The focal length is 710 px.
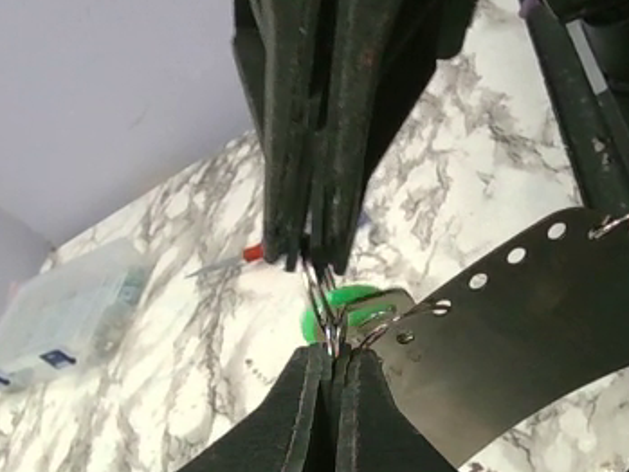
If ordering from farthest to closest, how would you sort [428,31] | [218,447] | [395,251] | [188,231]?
[188,231] > [395,251] > [428,31] > [218,447]

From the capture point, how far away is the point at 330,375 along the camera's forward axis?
13.4cm

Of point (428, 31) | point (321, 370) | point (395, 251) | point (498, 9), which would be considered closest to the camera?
point (321, 370)

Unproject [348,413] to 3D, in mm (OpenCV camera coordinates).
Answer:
(5, 26, 103)

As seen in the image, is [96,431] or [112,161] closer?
[96,431]

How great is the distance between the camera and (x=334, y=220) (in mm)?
135

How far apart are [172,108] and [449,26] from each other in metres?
0.73

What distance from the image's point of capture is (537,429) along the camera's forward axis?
1.161ft

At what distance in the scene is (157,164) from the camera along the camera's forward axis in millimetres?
934

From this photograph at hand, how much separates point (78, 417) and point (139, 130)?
38.2 centimetres

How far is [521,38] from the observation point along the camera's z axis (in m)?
0.61

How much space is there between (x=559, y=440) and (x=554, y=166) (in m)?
0.21

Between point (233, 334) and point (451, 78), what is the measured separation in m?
0.30

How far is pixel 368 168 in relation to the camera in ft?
0.50

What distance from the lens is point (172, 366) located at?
61.7cm

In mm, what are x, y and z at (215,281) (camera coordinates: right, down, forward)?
(-91, 43, 664)

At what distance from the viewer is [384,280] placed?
1.680ft

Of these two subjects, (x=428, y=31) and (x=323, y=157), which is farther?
(x=428, y=31)

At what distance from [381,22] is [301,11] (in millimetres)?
15

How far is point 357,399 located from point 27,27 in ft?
2.70

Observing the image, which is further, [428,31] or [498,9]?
[498,9]

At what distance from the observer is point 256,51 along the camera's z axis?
7.06 inches

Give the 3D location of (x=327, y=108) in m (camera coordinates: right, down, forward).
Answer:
(0.003, -0.024, 0.135)
